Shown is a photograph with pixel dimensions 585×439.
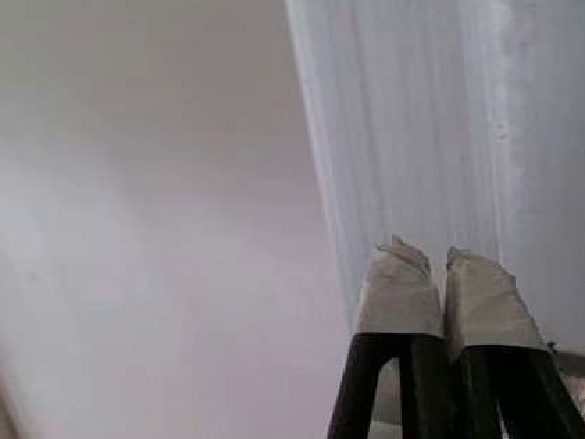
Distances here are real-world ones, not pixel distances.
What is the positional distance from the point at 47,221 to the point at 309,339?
269mm

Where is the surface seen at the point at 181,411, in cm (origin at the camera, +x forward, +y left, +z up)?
(73.4, 9.0, -16.0)

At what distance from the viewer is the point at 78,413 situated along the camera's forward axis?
86.3 cm

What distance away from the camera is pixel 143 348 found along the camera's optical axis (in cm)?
72.9

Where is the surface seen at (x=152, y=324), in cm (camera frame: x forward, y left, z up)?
(70.5, 10.8, -8.4)

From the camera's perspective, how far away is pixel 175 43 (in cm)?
55.2

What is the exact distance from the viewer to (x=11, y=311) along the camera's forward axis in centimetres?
85.7

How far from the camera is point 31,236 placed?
766mm

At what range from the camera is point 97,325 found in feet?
2.505

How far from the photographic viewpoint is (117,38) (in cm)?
58.5

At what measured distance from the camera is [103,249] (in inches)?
27.72

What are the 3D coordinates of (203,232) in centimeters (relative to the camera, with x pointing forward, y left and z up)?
(61.3, 5.9, -1.1)

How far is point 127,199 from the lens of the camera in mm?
656
